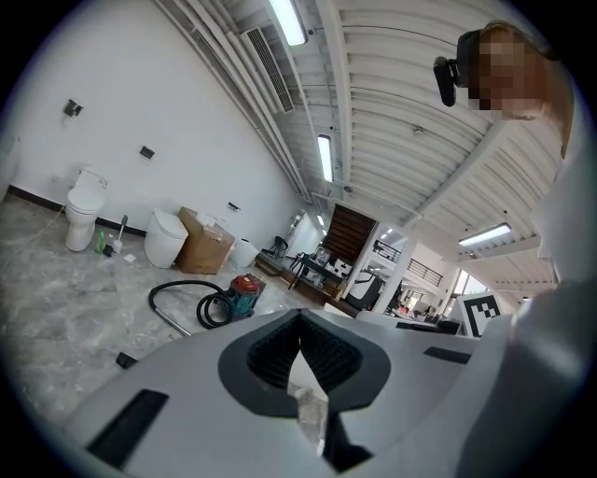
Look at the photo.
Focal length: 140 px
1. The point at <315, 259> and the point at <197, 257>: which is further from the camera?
point at <315, 259>
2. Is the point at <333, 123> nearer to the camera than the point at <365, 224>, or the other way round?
point at <333, 123>
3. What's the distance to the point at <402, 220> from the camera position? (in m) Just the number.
3.12
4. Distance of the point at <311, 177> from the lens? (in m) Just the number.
3.81
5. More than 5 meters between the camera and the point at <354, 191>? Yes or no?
no
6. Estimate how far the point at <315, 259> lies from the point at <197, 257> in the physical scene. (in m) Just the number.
3.63
